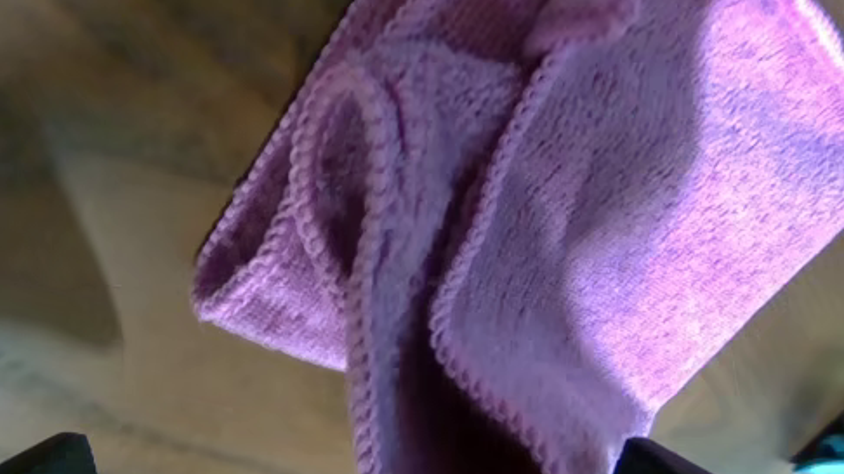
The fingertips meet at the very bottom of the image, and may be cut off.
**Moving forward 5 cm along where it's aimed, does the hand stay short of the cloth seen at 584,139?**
No

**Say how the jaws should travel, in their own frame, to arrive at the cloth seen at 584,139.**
Right 0.044 m / up 0.047 m / forward 0.033 m

